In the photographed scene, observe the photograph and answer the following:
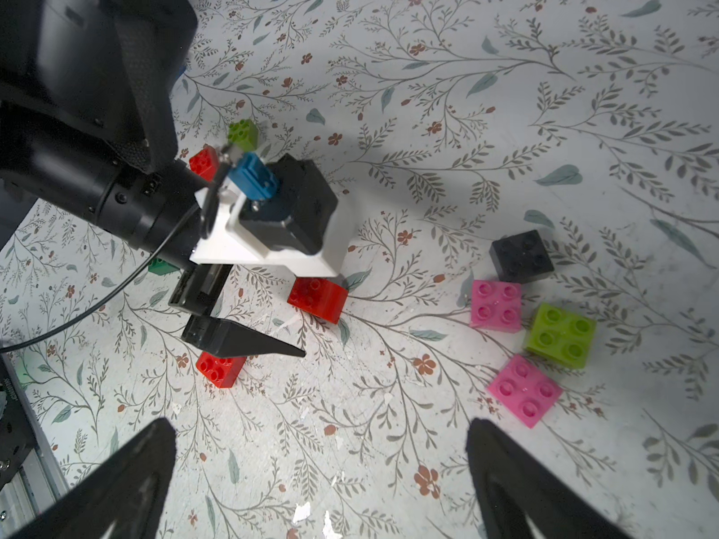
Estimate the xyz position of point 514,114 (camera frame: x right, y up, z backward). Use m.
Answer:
(0.142, 0.134, -0.297)

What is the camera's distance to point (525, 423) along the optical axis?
0.689ft

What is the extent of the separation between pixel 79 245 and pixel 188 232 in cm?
39.1

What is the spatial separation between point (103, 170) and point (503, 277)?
0.908 ft

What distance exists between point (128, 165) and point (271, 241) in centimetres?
10.6

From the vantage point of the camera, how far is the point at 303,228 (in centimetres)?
13.4

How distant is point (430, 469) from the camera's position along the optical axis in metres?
0.231

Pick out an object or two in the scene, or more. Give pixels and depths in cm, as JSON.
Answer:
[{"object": "pink brick", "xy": [524, 389], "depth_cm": 21.5}]

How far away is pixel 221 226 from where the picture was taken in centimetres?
16.8

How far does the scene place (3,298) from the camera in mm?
429

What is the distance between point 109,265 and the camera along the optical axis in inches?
15.13

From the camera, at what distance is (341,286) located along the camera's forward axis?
11.41 inches

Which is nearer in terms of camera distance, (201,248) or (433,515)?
(201,248)

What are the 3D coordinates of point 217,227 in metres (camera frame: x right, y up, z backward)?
(-0.084, 0.023, -0.169)

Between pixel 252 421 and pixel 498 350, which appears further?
pixel 252 421

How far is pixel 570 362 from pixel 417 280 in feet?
0.377

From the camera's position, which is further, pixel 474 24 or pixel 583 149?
pixel 474 24

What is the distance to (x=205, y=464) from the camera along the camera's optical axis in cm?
27.1
